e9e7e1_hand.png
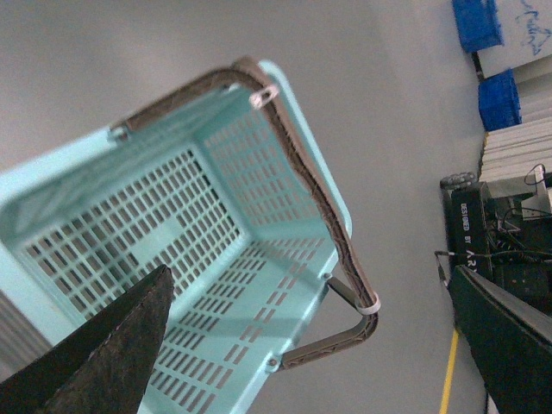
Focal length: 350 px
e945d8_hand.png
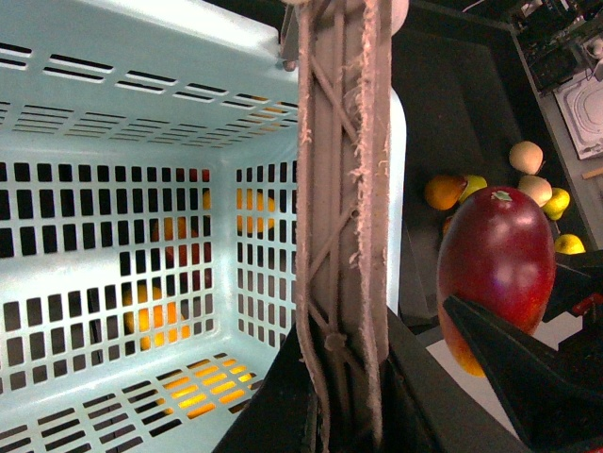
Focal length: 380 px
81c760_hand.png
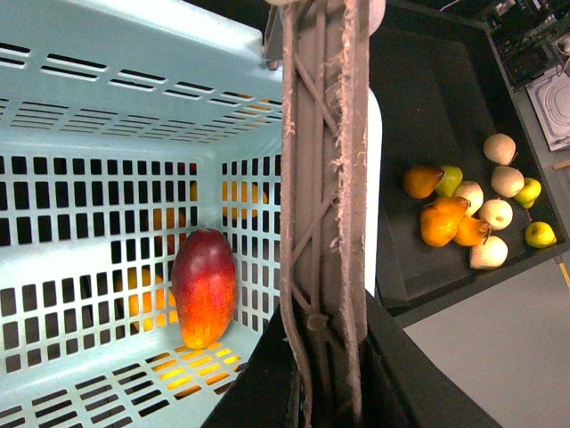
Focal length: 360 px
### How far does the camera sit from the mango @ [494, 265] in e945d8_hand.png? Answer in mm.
186

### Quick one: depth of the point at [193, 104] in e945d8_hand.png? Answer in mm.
218

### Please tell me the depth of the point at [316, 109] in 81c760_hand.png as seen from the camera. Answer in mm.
70

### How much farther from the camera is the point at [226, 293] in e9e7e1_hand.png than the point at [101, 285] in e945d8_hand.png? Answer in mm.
200

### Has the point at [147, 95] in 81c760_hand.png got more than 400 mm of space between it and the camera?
No.

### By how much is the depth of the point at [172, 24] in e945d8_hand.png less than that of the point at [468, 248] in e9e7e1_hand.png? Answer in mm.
1241

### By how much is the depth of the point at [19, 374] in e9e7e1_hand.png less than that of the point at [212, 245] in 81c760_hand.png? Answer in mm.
271

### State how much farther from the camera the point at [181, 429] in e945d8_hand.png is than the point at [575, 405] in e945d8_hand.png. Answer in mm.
121

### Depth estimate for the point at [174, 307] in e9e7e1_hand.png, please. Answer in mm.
509

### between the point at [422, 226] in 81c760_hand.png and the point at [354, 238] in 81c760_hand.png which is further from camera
point at [422, 226] in 81c760_hand.png

